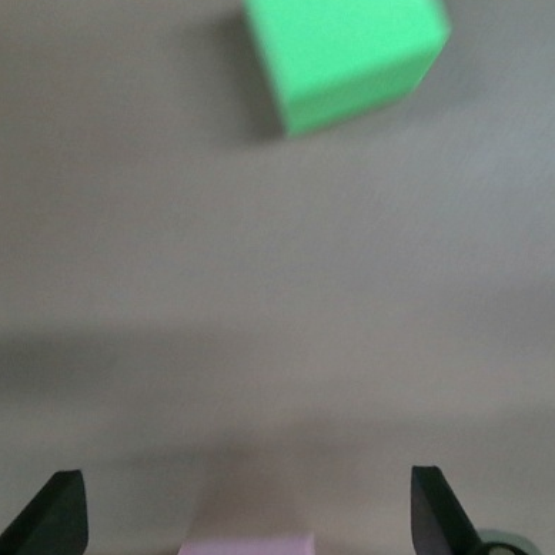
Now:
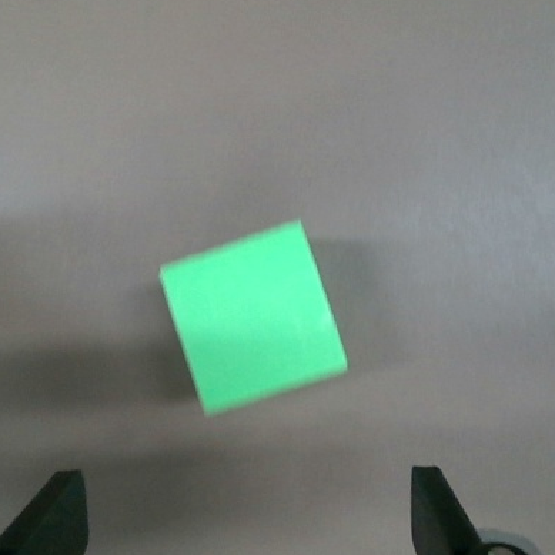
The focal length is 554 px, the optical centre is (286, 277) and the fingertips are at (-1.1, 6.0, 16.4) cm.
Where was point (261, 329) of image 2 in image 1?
out of view
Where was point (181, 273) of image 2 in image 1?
out of view
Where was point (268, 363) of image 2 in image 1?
[359, 36]
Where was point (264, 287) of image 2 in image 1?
out of view
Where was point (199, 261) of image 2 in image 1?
out of view
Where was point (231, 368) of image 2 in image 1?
[317, 44]
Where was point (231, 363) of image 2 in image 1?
[317, 38]
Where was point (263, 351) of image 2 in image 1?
[352, 24]
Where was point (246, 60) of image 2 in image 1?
out of view
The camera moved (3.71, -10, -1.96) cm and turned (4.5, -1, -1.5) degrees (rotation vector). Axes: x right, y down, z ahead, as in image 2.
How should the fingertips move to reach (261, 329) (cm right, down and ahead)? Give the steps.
In image 1: out of view, so can't triangulate
Depth ≈ 21.5 cm
Right of the camera = (x - centre x) * depth / focal length = (261 - 286) * 21.5 / 554 = -1.0 cm
Down from the camera = (y - centre y) * depth / focal length = (329 - 277) * 21.5 / 554 = 2.0 cm
Offset = (right, down, depth) - fingertips = (-1.0, 2.0, 21.5) - (-1.1, 6.0, 16.4) = (0.1, -4.0, 5.1) cm
Would the fingertips close on that exact spot? no
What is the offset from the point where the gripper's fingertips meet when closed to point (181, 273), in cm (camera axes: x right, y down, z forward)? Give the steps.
In image 1: out of view, so can't triangulate
Depth ≈ 21.3 cm
Right of the camera = (x - centre x) * depth / focal length = (181 - 286) * 21.3 / 554 = -4.0 cm
Down from the camera = (y - centre y) * depth / focal length = (273 - 277) * 21.3 / 554 = -0.2 cm
Offset = (right, down, depth) - fingertips = (-4.0, -0.2, 21.3) - (-1.1, 6.0, 16.4) = (-2.9, -6.2, 4.9) cm
Would the fingertips close on that exact spot? no
